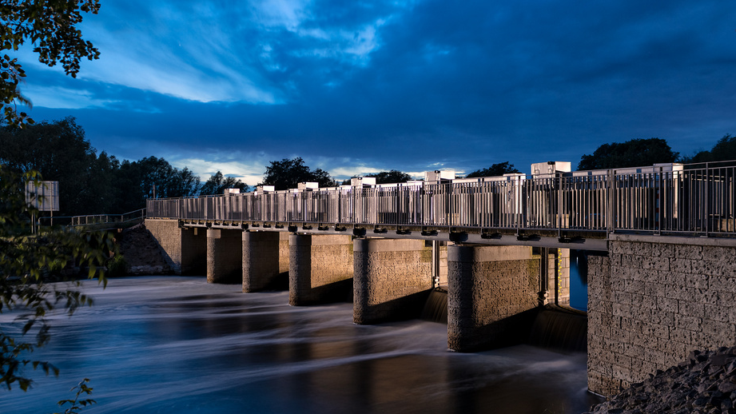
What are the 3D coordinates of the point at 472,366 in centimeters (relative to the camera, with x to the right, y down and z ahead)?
(321, 487, 1610)

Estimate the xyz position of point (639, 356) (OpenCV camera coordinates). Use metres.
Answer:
(5.66, 3.12, 10.88)

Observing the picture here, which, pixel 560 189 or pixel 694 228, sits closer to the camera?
pixel 694 228

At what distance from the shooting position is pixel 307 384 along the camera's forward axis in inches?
610

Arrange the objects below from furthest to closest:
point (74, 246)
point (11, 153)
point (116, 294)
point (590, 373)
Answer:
point (11, 153) > point (116, 294) > point (590, 373) > point (74, 246)

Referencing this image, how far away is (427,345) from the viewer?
746 inches

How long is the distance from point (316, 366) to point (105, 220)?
49.4m

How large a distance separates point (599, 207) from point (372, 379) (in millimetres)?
8159

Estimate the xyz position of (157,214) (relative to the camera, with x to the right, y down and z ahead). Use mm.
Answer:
(-20213, 717, 50941)

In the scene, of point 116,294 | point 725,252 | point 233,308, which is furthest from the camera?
point 116,294

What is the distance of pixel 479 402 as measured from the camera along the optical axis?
1344 cm

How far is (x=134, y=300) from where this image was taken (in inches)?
1232

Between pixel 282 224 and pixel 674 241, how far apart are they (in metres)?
22.6

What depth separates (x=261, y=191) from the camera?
34.9m

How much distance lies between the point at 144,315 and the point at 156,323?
95.3 inches

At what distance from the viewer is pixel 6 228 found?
3552mm

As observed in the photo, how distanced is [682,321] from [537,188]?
5333 mm

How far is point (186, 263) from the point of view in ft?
142

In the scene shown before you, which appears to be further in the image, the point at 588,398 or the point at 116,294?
the point at 116,294

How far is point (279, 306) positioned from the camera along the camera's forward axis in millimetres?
27659

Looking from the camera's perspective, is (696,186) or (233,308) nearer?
(696,186)

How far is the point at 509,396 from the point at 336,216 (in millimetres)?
13463

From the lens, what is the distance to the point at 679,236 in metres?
10.4
